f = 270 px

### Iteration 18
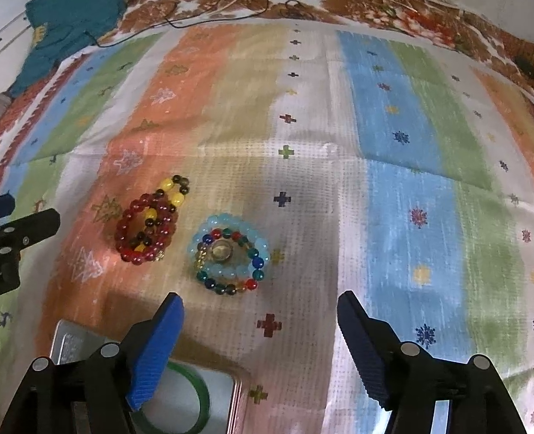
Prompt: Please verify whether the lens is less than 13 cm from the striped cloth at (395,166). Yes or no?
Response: no

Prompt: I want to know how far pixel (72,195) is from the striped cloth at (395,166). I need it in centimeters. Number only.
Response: 38.1

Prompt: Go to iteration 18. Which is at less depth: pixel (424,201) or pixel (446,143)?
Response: pixel (424,201)


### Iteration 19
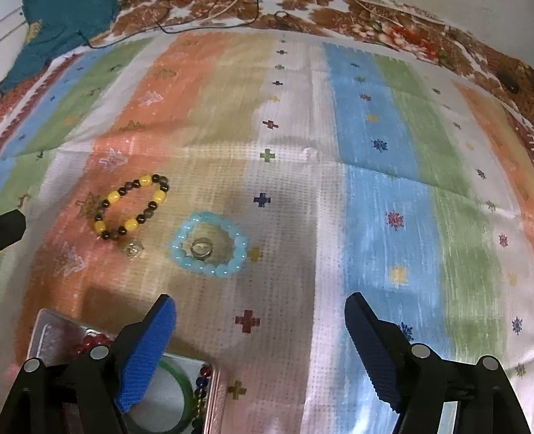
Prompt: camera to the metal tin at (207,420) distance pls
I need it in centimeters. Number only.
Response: 14.9

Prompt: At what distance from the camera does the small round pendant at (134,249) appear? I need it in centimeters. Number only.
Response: 23.0

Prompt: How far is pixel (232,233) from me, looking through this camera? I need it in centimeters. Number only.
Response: 24.1

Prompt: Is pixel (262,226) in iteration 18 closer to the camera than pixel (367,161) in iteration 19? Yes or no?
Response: yes

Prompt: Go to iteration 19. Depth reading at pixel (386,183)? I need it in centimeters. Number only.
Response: 27.4

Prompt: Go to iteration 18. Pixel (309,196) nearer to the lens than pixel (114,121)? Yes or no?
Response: yes

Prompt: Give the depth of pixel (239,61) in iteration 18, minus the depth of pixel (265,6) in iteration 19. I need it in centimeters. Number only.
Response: -18.9

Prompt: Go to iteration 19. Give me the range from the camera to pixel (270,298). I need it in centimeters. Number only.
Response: 21.2

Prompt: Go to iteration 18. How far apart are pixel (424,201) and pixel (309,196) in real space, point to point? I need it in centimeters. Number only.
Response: 12.5

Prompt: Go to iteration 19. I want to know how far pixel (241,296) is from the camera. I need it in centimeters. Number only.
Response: 21.5

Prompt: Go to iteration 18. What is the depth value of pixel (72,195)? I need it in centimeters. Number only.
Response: 26.7

